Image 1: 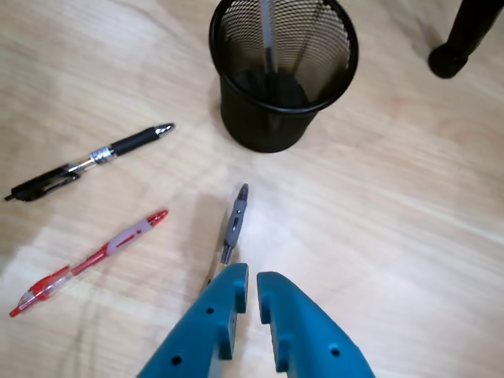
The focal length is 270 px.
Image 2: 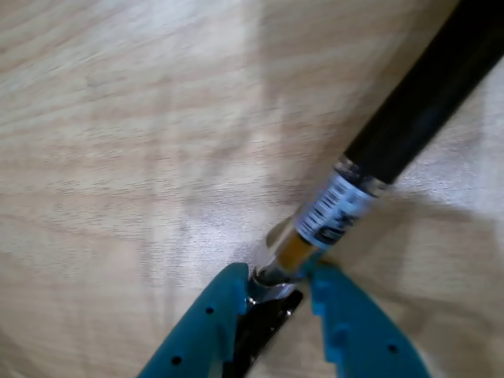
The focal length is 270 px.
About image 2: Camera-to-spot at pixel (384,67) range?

About 11.5 cm.

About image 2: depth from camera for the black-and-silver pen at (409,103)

About 9.8 cm.

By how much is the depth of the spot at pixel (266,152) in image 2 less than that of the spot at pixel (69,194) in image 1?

5.6 cm.

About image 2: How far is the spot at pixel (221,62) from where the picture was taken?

About 14.2 cm.

